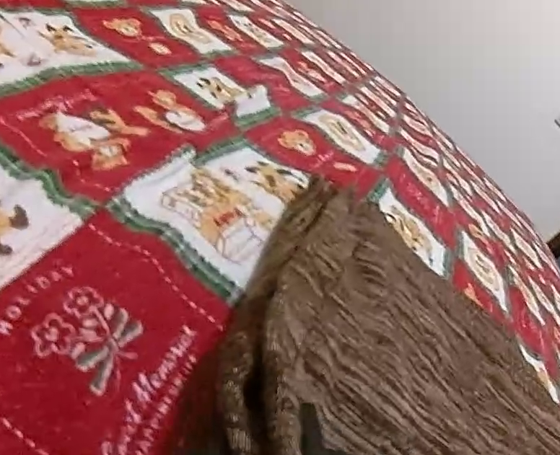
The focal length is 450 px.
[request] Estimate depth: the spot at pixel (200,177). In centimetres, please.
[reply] 20.9 centimetres
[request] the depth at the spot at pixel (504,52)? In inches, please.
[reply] 68.8 inches
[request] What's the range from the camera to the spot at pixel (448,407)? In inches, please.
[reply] 7.3 inches
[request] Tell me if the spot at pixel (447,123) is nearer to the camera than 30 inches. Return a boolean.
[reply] false
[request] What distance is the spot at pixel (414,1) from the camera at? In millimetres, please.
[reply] 1742 millimetres
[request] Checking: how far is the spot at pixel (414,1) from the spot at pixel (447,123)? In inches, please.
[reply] 23.4 inches
